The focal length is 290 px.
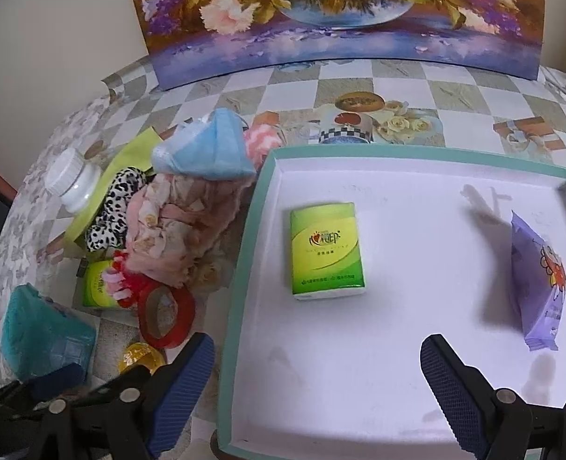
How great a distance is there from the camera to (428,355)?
0.294 feet

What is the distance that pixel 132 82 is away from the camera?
463 mm

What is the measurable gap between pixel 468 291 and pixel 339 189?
0.131 metres

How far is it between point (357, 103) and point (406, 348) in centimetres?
24.9

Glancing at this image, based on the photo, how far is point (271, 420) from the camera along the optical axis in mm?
165

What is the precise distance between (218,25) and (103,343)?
0.421m

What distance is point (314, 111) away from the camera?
0.293 m

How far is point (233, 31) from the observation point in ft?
1.095

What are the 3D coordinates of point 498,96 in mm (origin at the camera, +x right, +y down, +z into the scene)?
(251, -171, 246)

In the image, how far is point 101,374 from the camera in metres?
0.216

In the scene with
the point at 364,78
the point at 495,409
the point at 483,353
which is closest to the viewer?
the point at 495,409

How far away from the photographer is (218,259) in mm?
236

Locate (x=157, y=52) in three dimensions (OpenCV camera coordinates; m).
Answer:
(-0.210, -0.289, 0.369)

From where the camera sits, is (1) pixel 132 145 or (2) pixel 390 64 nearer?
(1) pixel 132 145

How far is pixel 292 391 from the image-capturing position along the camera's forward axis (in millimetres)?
171

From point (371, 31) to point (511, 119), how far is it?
20.5 cm

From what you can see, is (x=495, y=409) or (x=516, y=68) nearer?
(x=495, y=409)

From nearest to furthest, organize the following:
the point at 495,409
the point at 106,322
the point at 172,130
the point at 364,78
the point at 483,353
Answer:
the point at 495,409
the point at 483,353
the point at 106,322
the point at 364,78
the point at 172,130

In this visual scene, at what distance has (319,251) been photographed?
0.187m

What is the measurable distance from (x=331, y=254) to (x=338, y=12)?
0.318 metres

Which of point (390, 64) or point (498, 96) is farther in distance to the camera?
point (390, 64)

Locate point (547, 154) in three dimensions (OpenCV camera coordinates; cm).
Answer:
(27.5, -9.1, 20.0)

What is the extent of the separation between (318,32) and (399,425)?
1.403 feet
